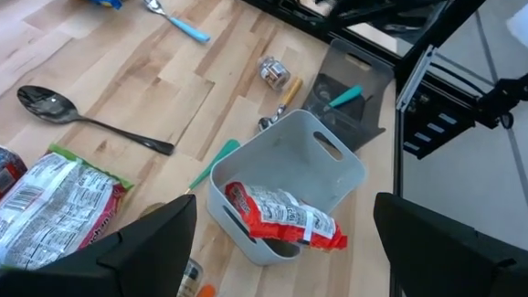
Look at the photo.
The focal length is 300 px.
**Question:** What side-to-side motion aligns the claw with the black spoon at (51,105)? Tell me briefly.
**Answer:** Probably 27.6 centimetres to the left.

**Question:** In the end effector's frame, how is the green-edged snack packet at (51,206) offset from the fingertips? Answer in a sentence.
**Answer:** It's 22.5 centimetres to the left, 9.9 centimetres down and 16.9 centimetres forward in the gripper's frame.

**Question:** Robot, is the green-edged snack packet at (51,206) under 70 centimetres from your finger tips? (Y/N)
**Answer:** Y

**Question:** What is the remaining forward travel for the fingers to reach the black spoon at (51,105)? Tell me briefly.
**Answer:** 27.5 centimetres in the pointing direction.

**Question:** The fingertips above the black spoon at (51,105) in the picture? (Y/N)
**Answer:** N.

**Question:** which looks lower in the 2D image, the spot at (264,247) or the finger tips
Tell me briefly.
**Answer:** In the 2D image, the spot at (264,247) appears lower than the finger tips.

